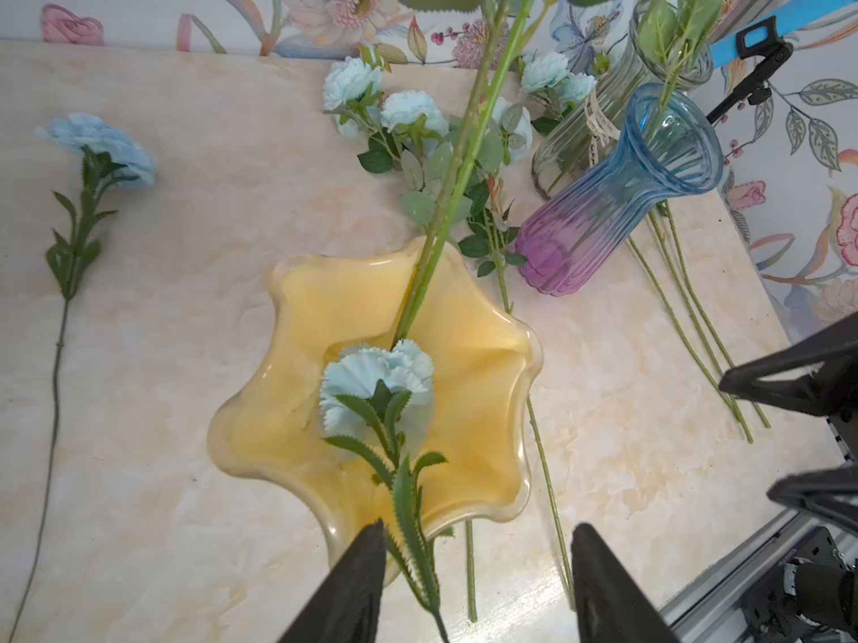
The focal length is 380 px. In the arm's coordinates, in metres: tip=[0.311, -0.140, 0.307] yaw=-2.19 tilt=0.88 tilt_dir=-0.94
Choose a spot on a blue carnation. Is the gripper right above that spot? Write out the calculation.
Blue carnation: pixel (78, 131)
Going straight down, the gripper lands at: (425, 524)
Gap right in the picture ~ -0.261 m
Gap up in the picture ~ 0.268 m
Picture right, in the arm's axes = (cos(yaw), sin(yaw)) = (cos(-2.19), sin(-2.19)) = (-0.580, -0.814)
Picture up, in the arm's axes = (-sin(yaw), cos(yaw)) = (0.814, -0.580)
Move = gap right * picture right + gap up * picture up = -0.261 * (-0.580, -0.814) + 0.268 * (0.814, -0.580) = (0.370, 0.057) m
Goal = tip + move = (0.311, -0.140) + (0.370, 0.057) = (0.681, -0.083) m
Length of the move = sqrt(0.370**2 + 0.057**2) = 0.374 m
Lined up (within 0.02 m)? 0.374 >= 0.02, so no
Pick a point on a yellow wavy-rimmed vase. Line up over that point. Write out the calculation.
Yellow wavy-rimmed vase: pixel (335, 296)
Going straight down, the gripper lands at: (425, 524)
Gap right in the picture ~ -0.044 m
Gap up in the picture ~ 0.094 m
Picture right, in the arm's axes = (cos(yaw), sin(yaw)) = (cos(-2.19), sin(-2.19)) = (-0.580, -0.814)
Picture up, in the arm's axes = (-sin(yaw), cos(yaw)) = (0.814, -0.580)
Move = gap right * picture right + gap up * picture up = -0.044 * (-0.580, -0.814) + 0.094 * (0.814, -0.580) = (0.102, -0.019) m
Goal = tip + move = (0.311, -0.140) + (0.102, -0.019) = (0.413, -0.159) m
Length of the move = sqrt(0.102**2 + (-0.019)**2) = 0.104 m
Lined up before the move (within 0.02 m)? 0.104 >= 0.02, so no
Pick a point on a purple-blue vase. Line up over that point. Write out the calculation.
Purple-blue vase: pixel (601, 204)
Going straight down, the gripper lands at: (425, 524)
Gap right in the picture ~ 0.178 m
Gap up in the picture ~ 0.248 m
Picture right, in the arm's axes = (cos(yaw), sin(yaw)) = (cos(-2.19), sin(-2.19)) = (-0.580, -0.814)
Picture up, in the arm's axes = (-sin(yaw), cos(yaw)) = (0.814, -0.580)
Move = gap right * picture right + gap up * picture up = 0.178 * (-0.580, -0.814) + 0.248 * (0.814, -0.580) = (0.099, -0.289) m
Goal = tip + move = (0.311, -0.140) + (0.099, -0.289) = (0.410, -0.429) m
Length of the move = sqrt(0.099**2 + (-0.289)**2) = 0.305 m
Lined up before the move (within 0.02 m)? 0.305 >= 0.02, so no
